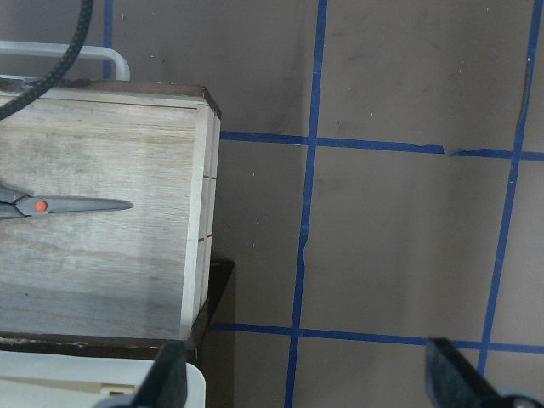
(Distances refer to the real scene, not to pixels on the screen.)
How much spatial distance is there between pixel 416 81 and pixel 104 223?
14.32 inches

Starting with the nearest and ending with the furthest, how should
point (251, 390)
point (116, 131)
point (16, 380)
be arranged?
1. point (16, 380)
2. point (116, 131)
3. point (251, 390)

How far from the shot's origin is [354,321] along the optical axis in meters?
0.492

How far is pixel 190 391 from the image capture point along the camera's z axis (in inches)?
10.87

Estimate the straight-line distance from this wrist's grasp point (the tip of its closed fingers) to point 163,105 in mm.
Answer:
233

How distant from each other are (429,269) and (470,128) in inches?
6.80

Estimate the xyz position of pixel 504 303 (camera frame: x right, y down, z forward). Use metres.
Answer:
(0.284, 0.120, 0.483)

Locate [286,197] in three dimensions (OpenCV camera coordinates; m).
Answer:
(0.016, -0.010, 0.472)

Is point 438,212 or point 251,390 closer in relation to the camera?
point 438,212

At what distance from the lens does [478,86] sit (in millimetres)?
446

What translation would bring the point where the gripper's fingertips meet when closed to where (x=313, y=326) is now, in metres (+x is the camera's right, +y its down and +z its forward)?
(0.038, 0.094, 0.334)

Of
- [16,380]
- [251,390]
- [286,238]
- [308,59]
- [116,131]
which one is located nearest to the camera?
[16,380]

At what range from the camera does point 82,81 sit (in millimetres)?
295

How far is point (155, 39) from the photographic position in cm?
44.9

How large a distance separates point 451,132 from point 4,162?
466 millimetres

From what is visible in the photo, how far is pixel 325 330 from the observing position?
1.624 feet

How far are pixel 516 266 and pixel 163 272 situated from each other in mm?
411

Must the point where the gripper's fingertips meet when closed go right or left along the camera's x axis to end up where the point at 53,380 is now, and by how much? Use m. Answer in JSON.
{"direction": "left", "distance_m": 0.166}

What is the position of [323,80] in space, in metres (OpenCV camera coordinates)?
(0.057, -0.143, 0.450)

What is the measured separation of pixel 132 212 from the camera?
36.1cm

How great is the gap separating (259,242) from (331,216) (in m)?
0.092

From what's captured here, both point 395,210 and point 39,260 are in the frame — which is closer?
point 39,260

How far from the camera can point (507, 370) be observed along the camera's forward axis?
49.6cm

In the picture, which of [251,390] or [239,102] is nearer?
[239,102]

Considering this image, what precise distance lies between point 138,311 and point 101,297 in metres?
0.037

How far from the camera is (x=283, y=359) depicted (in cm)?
50.2

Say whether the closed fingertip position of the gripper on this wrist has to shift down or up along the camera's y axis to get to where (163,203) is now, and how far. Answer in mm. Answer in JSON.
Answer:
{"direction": "up", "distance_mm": 60}
